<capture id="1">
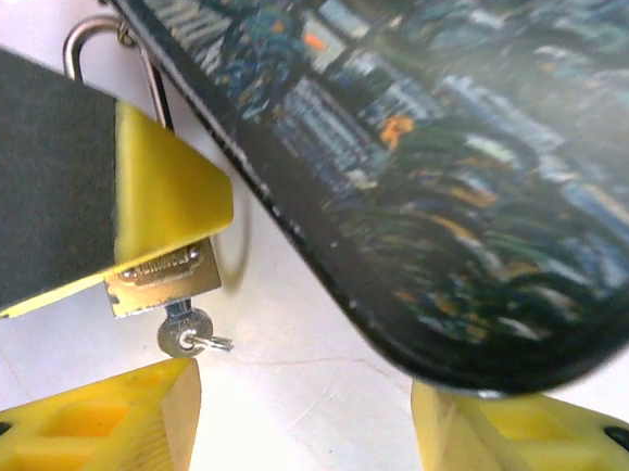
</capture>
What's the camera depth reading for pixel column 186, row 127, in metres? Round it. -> 0.17 meters
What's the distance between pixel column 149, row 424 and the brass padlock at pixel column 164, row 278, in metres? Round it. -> 0.05 meters
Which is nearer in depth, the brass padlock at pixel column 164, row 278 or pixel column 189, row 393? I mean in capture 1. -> pixel column 189, row 393
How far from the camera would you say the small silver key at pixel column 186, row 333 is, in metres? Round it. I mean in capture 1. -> 0.12 meters
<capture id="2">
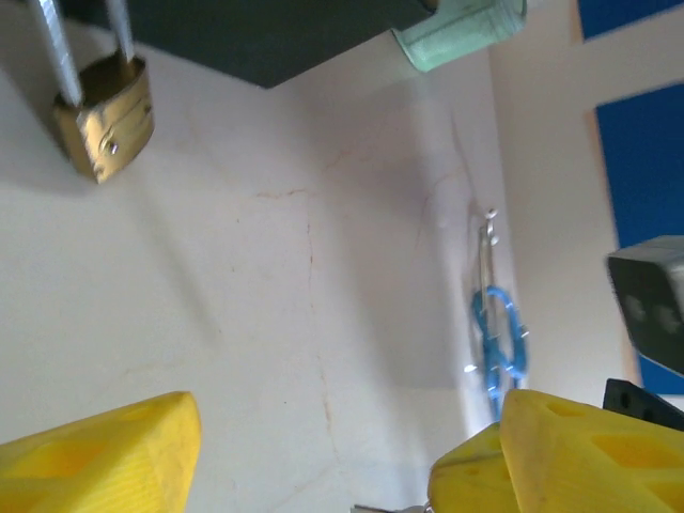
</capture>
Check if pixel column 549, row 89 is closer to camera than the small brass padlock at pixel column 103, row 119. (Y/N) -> N
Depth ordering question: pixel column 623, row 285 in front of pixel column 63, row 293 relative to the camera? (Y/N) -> N
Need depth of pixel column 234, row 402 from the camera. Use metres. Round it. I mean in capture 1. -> 0.13 meters
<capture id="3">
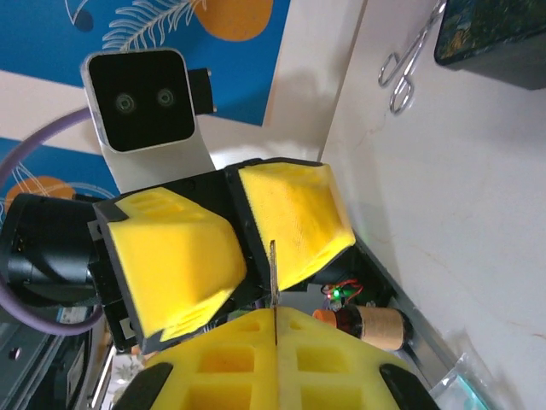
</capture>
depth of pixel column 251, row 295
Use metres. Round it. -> 0.16 meters
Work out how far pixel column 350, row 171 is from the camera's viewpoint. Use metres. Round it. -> 0.56 meters
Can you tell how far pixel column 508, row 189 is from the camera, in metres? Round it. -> 0.27 meters
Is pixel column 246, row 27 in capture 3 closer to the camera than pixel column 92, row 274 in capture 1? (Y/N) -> N
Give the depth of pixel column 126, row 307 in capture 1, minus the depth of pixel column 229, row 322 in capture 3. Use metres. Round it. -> 0.03 meters
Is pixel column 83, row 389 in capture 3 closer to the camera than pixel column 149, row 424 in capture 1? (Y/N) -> N
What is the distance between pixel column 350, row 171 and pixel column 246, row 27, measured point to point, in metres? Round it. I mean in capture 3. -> 0.34 meters
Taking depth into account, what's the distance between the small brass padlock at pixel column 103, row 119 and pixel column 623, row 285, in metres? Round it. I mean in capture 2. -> 0.18 meters
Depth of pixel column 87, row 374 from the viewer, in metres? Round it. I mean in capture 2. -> 0.12 meters
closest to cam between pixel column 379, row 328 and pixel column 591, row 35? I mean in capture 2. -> pixel column 379, row 328
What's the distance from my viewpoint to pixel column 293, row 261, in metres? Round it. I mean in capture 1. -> 0.14 meters
